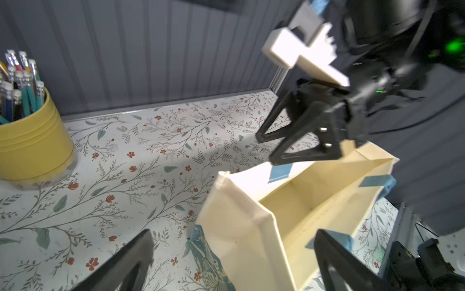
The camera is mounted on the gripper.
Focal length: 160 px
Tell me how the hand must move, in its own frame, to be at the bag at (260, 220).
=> Right by 1.1 inches, down by 1.7 inches and forward by 1.8 inches
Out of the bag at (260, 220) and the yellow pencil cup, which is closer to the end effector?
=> The bag
